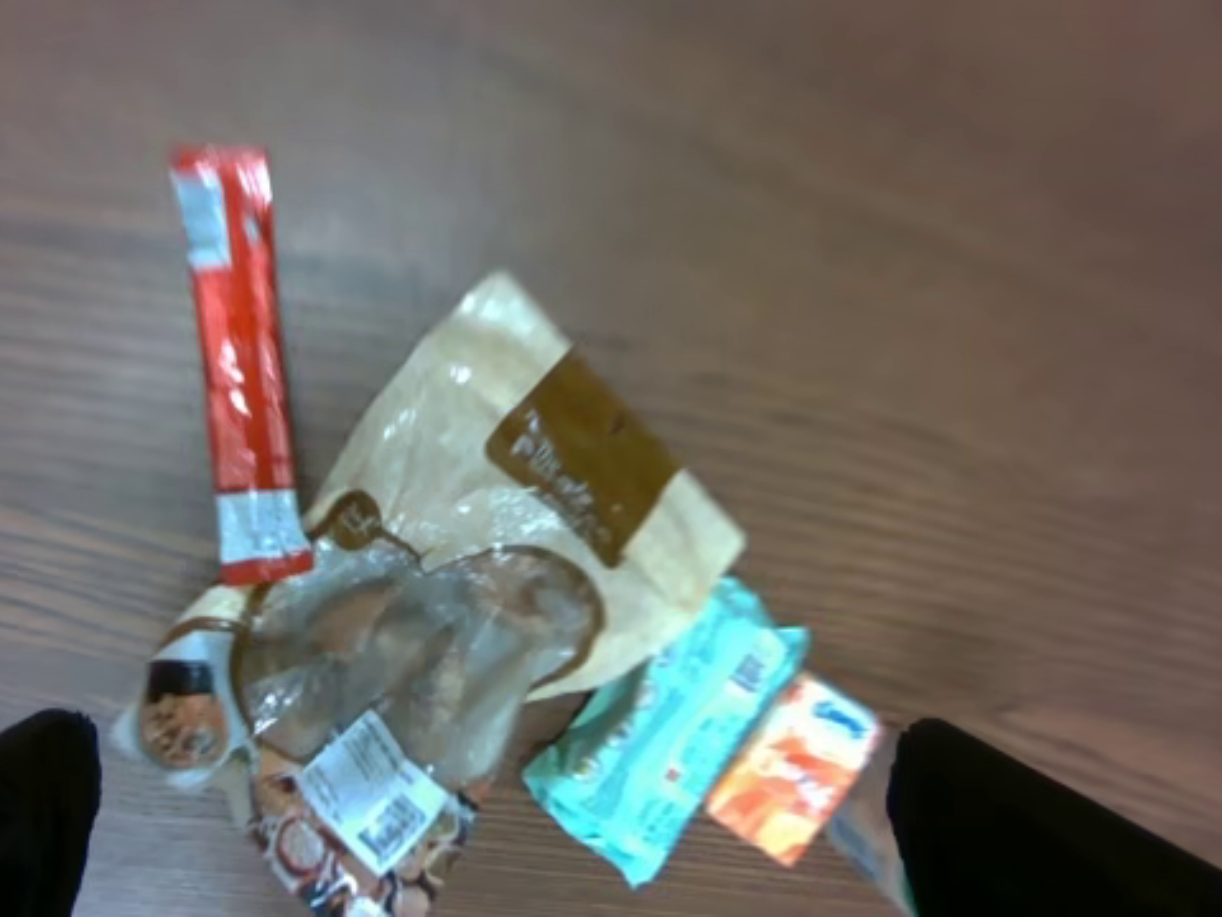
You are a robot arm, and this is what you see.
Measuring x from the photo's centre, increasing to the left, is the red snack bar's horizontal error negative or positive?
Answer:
Positive.
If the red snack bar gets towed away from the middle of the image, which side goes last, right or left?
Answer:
Right.
